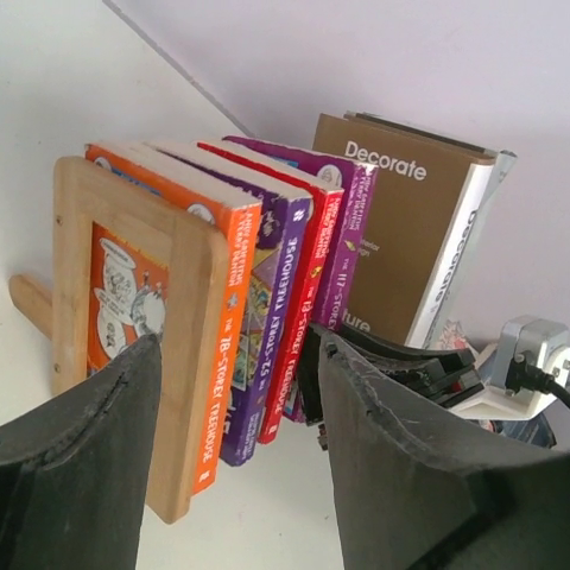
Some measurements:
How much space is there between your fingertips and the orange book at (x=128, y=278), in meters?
0.177
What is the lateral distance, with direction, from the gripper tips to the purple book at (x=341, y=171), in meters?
0.066 right
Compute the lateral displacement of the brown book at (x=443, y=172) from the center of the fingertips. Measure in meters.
0.163 right
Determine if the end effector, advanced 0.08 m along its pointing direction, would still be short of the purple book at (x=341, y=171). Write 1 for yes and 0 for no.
1
